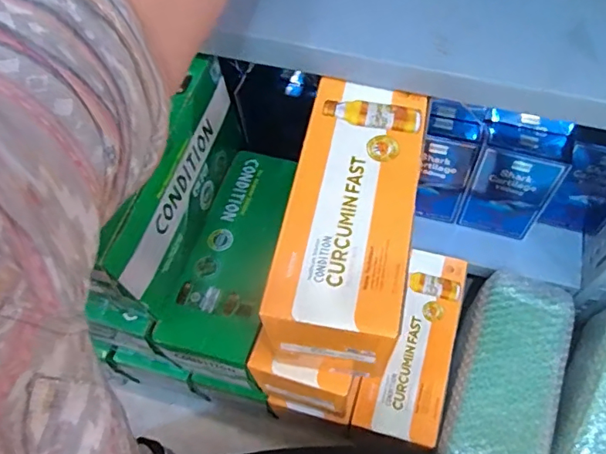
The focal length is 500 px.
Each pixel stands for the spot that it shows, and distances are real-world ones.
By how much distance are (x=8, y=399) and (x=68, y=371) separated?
27 millimetres

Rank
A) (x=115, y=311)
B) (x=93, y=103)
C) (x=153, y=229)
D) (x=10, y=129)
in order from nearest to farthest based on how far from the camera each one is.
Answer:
1. (x=10, y=129)
2. (x=93, y=103)
3. (x=153, y=229)
4. (x=115, y=311)

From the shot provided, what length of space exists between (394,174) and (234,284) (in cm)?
19.9

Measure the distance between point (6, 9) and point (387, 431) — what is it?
0.482 meters

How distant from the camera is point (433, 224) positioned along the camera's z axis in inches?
25.68

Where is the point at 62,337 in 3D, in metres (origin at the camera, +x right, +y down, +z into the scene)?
(-0.119, 0.056, 0.261)

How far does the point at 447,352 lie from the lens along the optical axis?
56.3 cm

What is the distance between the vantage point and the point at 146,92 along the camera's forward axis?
0.945 ft

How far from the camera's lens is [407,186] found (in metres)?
0.372

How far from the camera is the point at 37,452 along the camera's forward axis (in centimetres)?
26.4

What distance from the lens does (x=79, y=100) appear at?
25.5 cm

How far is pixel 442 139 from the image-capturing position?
0.532 meters

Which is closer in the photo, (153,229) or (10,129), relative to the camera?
(10,129)

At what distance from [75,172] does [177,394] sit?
19.95 inches

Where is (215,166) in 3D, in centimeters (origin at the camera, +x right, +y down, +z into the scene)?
(-8.6, -6.1, 51.7)

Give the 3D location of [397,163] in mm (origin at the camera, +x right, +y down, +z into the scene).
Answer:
(75, -50, 384)

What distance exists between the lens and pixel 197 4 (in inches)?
12.62

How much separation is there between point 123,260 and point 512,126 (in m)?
0.408

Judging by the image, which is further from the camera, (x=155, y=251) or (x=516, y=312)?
(x=516, y=312)

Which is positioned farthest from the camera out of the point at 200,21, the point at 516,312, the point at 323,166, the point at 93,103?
the point at 516,312

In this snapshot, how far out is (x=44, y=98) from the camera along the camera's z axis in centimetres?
24.2

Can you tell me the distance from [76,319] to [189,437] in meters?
0.460

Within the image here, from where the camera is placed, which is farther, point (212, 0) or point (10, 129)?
point (212, 0)
